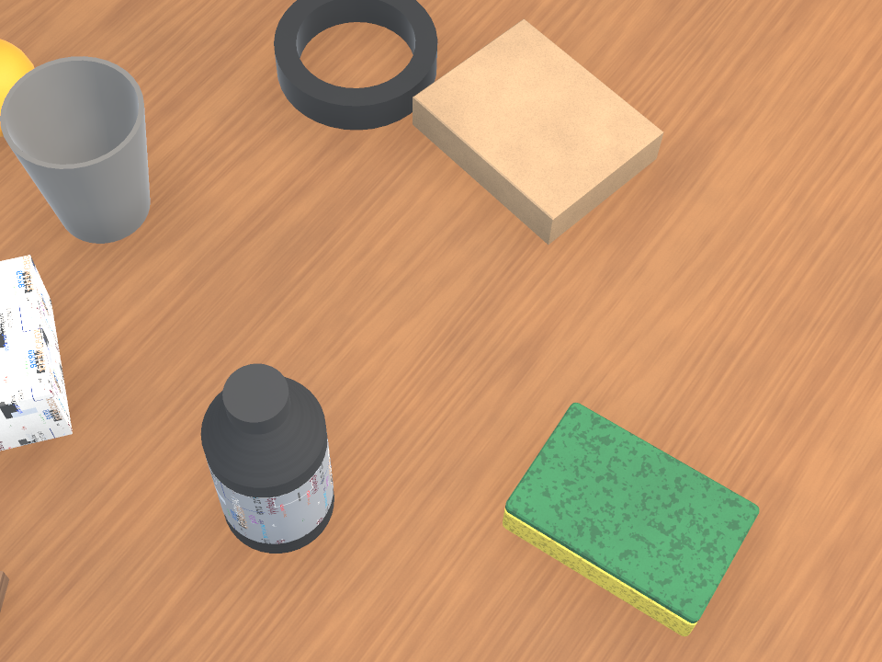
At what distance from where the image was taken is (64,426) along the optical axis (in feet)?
2.377

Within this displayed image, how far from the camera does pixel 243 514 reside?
26.06 inches

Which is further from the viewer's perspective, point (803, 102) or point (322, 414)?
point (803, 102)

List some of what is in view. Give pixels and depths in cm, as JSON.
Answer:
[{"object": "bottle", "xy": [269, 460], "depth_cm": 61.9}, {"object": "sponge", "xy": [629, 518], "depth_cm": 68.8}]

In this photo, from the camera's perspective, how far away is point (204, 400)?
74.8 cm

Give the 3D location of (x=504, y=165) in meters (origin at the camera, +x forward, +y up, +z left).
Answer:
(0.797, 0.099, -0.038)

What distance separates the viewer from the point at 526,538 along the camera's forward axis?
0.706 metres

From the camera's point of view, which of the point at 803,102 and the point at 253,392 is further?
the point at 803,102

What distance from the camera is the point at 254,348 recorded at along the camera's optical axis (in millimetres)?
765

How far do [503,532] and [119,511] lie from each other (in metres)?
0.206

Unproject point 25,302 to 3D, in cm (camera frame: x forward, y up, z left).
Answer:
(71.7, 1.6, 22.4)

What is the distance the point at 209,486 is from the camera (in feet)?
2.370

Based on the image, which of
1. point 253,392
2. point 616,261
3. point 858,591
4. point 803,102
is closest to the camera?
point 253,392

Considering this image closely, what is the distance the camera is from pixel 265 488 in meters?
0.627

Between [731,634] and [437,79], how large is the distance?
376 mm

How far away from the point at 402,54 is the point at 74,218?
244 millimetres

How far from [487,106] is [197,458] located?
27.8 cm

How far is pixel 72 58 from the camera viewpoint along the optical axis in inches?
29.46
